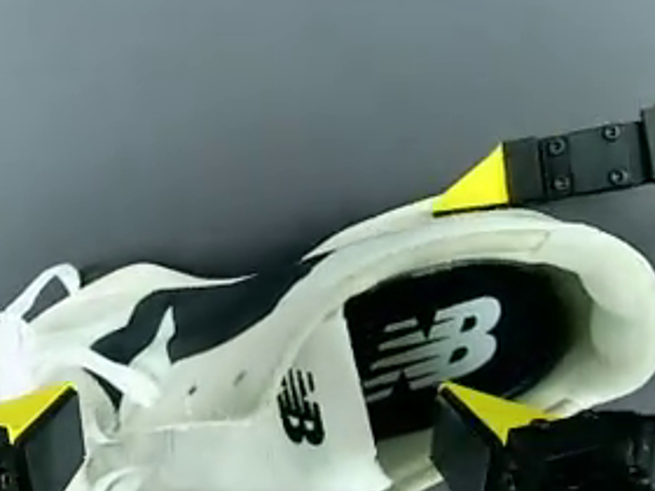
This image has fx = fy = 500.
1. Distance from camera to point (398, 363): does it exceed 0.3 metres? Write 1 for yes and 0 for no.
0
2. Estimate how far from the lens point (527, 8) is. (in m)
The depth is 0.224 metres.
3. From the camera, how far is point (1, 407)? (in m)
Roughly 0.081 metres.
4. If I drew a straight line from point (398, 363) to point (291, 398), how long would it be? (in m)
Looks like 0.069 metres.
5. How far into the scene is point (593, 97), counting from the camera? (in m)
Around 0.226 metres.
